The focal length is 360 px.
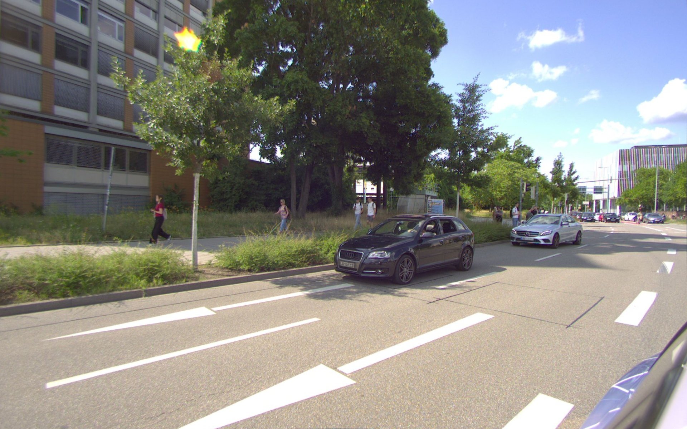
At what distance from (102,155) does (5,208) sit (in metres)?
7.67

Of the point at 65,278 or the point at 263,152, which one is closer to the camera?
the point at 65,278

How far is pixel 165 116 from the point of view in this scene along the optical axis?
21.1 ft

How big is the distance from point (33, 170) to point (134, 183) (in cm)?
531

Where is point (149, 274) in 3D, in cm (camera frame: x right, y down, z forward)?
(-363, 119, 681)

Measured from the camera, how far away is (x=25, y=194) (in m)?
17.3

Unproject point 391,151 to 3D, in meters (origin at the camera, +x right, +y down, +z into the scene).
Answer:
(3.06, -3.25, 20.42)

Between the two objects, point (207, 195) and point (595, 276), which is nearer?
point (595, 276)

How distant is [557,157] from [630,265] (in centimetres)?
2272

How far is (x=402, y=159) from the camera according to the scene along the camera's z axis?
20.5m

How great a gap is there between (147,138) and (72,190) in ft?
50.7

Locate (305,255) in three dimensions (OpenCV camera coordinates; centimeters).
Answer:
(-88, 113, 921)

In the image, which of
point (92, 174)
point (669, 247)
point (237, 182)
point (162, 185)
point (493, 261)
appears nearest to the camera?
point (493, 261)

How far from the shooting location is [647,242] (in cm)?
1711

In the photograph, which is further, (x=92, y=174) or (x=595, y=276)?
(x=92, y=174)

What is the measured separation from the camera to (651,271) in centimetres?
894

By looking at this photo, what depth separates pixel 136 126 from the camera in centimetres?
756

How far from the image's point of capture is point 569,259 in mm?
11037

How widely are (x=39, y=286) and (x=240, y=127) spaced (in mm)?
4477

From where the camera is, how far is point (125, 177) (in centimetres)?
2188

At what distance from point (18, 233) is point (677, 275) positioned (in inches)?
718

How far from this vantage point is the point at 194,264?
7.73 meters

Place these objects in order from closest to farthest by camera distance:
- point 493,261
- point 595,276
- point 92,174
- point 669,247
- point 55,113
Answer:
point 595,276, point 493,261, point 669,247, point 92,174, point 55,113
